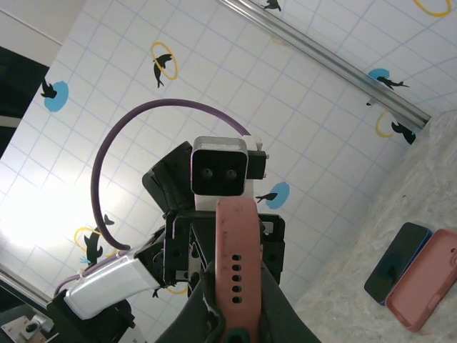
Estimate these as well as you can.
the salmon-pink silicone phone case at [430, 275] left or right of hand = right
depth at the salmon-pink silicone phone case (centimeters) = 39.4
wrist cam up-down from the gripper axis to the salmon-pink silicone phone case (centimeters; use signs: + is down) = 23.3
